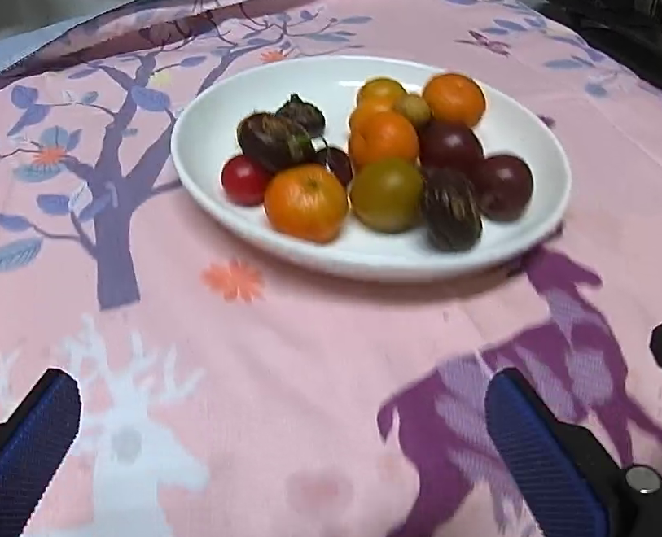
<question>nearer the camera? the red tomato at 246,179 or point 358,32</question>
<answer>The red tomato at 246,179</answer>
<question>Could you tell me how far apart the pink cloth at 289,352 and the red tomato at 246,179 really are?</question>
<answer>103mm</answer>
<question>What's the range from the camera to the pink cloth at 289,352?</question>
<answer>223mm</answer>
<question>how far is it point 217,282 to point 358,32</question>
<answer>414mm</answer>
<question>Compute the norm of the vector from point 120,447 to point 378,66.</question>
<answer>351mm</answer>
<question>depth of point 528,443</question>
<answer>93mm</answer>
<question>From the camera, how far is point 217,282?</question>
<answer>249mm</answer>
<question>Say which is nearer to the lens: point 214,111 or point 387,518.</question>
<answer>Point 387,518</answer>
